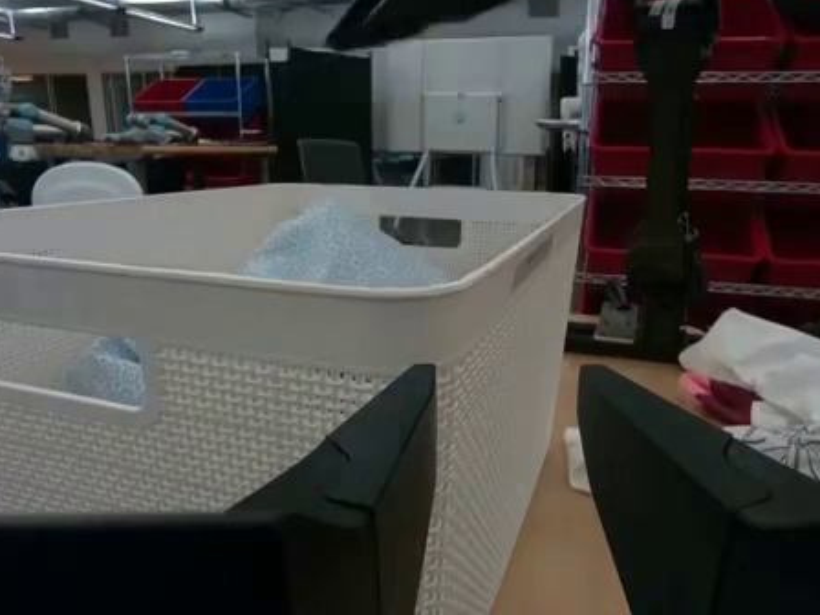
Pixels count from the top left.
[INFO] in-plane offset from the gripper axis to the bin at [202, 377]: left 92 millimetres, down 34 millimetres
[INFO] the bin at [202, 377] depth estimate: 186 millimetres
